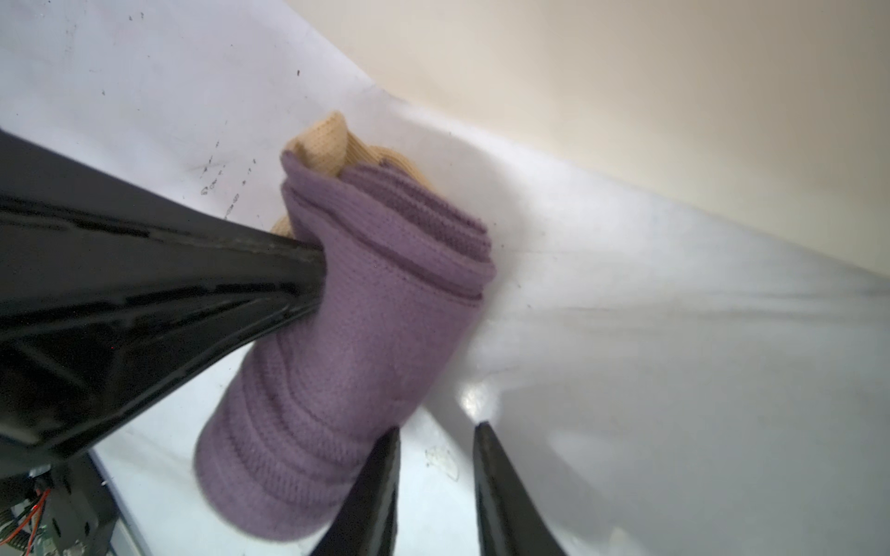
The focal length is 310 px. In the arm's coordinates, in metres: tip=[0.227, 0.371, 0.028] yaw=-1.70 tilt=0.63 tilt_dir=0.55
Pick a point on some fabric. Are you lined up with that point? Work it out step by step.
Fabric: pixel (332, 381)
Going straight down, the gripper lands at: (450, 419)
Offset right in the picture ~ -0.017 m
Offset up in the picture ~ 0.022 m
Picture right, in the arm's axes = (cos(yaw), sin(yaw)) = (cos(-1.70), sin(-1.70)) = (-0.129, -0.992)
Picture up, in the arm's axes = (-sin(yaw), cos(yaw)) = (0.992, -0.129)
Move = offset right * picture right + offset up * picture up = -0.017 * (-0.129, -0.992) + 0.022 * (0.992, -0.129) = (0.024, 0.014) m
Target = tip + move = (0.227, 0.371) + (0.024, 0.014) = (0.251, 0.385) m
Length of the move = sqrt(0.024**2 + 0.014**2) = 0.028 m
Lined up (within 0.02 m)? 0.028 >= 0.02, so no
